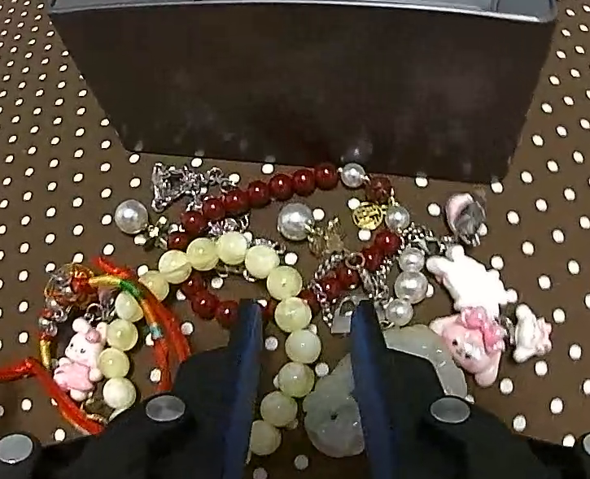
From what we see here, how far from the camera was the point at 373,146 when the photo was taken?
0.153 metres

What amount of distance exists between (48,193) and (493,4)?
198mm

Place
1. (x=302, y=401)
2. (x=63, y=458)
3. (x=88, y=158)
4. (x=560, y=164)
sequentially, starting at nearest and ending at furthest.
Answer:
1. (x=63, y=458)
2. (x=302, y=401)
3. (x=560, y=164)
4. (x=88, y=158)

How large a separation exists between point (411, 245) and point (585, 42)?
132 millimetres

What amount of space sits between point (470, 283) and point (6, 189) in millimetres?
179

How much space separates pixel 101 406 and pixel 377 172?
0.380ft

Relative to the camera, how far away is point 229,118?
0.506 ft

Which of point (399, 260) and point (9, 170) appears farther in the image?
point (9, 170)

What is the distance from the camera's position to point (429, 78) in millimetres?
123

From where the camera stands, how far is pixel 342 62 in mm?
124

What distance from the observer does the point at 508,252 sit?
0.480 feet

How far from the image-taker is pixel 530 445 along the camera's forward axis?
72 millimetres

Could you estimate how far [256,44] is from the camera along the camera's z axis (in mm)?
123

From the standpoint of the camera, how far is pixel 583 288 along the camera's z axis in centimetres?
13.7

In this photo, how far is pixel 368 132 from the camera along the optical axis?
0.148m

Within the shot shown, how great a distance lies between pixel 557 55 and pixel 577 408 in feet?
0.471

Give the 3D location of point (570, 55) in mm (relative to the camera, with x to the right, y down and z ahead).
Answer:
(117, -76, 180)

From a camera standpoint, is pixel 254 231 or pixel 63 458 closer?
pixel 63 458

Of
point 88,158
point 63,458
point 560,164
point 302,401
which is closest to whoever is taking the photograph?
point 63,458

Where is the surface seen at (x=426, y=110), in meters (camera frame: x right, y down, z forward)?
(0.037, -0.036, 0.133)

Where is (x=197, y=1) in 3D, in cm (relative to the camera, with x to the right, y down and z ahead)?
(-2.5, -5.9, 11.4)

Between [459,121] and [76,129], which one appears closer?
[459,121]
